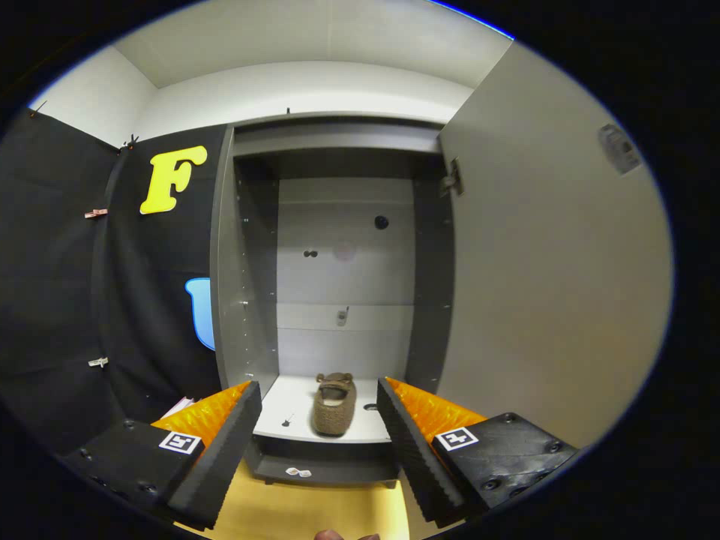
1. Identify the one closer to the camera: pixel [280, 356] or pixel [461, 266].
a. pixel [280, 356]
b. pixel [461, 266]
b. pixel [461, 266]
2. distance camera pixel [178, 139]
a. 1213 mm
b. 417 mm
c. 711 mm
c. 711 mm
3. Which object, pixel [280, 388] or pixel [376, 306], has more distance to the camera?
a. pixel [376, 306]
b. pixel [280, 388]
a. pixel [376, 306]
